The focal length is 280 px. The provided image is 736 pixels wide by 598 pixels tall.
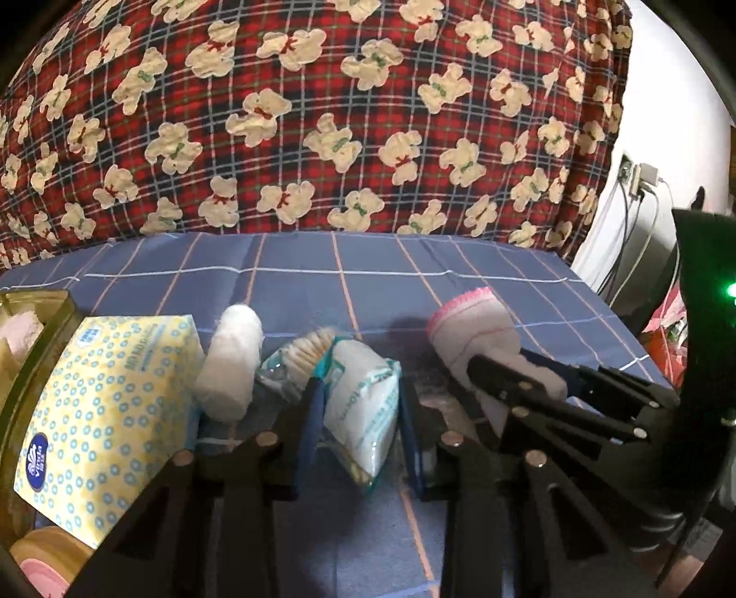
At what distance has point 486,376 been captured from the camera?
0.14 meters

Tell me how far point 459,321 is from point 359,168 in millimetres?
261

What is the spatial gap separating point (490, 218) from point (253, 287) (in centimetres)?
37.5

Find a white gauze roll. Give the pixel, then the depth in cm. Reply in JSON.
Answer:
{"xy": [230, 364], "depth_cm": 14.2}

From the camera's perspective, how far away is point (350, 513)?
11.6 centimetres

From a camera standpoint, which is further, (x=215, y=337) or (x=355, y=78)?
(x=355, y=78)

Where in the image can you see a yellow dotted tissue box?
[106, 405]

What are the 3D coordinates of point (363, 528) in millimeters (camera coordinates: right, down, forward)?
(2, 106, 110)

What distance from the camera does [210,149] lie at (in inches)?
10.01

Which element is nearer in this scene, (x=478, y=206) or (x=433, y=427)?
(x=433, y=427)

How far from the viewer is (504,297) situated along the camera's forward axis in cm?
30.1

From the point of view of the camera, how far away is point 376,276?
29.5cm

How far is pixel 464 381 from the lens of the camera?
161 millimetres

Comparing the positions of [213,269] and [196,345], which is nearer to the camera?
[196,345]

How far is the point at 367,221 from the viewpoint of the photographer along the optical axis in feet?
1.26

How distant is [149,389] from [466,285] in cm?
30.7

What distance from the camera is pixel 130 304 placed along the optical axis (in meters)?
0.21

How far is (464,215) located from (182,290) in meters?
0.40

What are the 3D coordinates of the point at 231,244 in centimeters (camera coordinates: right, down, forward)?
(-15.4, -8.5, 30.6)
